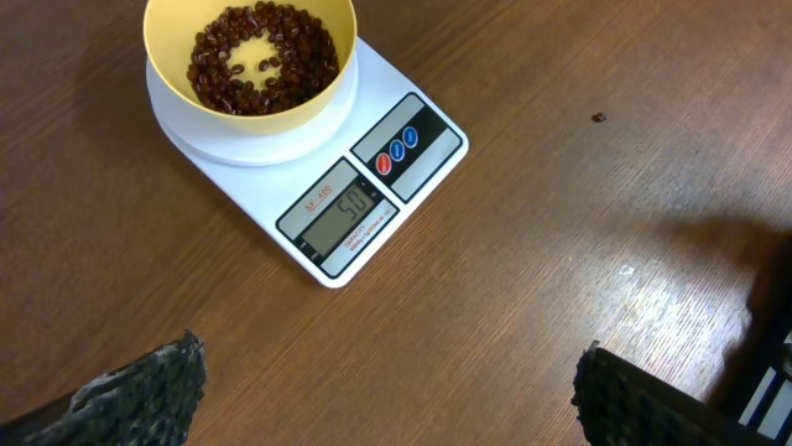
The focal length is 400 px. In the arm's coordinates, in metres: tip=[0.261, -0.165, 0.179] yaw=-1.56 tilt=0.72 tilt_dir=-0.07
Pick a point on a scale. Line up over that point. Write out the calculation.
Scale: at (331, 180)
Going straight down, the gripper lands at: (374, 342)
Offset right in the image: about -0.034 m
Offset up in the image: about 0.108 m
Image right, in the arm's axes = (cos(yaw), sin(yaw)) = (cos(-1.56), sin(-1.56)) = (0.011, -1.000)
Image up, in the arm's axes = (-sin(yaw), cos(yaw)) = (1.000, 0.011)
Move = offset right * image right + offset up * image up = -0.034 * (0.011, -1.000) + 0.108 * (1.000, 0.011) = (0.108, 0.035) m
New position = tip + move = (0.261, -0.165) + (0.108, 0.035) = (0.369, -0.130) m
Distance to move = sqrt(0.108^2 + 0.035^2) = 0.114 m
Lined up before the move (within 0.02 m)? 0.114 >= 0.02, so no
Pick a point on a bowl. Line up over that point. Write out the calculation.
Bowl: at (177, 19)
Going straight down, the gripper lands at: (374, 342)
Offset right in the image: about -0.126 m
Offset up in the image: about 0.188 m
Image right, in the arm's axes = (cos(yaw), sin(yaw)) = (cos(-1.56), sin(-1.56)) = (0.011, -1.000)
Image up, in the arm's axes = (-sin(yaw), cos(yaw)) = (1.000, 0.011)
Move = offset right * image right + offset up * image up = -0.126 * (0.011, -1.000) + 0.188 * (1.000, 0.011) = (0.187, 0.128) m
New position = tip + move = (0.261, -0.165) + (0.187, 0.128) = (0.448, -0.037) m
Distance to move = sqrt(0.187^2 + 0.128^2) = 0.227 m
Lined up before the move (within 0.02 m)? 0.227 >= 0.02, so no
